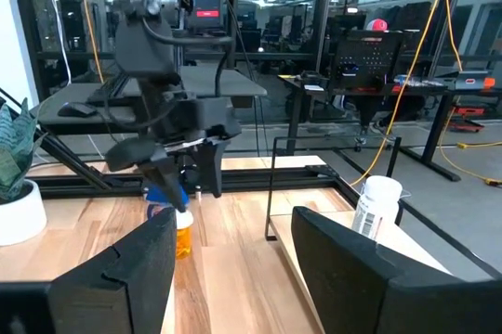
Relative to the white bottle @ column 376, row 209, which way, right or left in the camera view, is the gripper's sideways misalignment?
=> left
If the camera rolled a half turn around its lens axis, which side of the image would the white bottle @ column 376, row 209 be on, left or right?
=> left
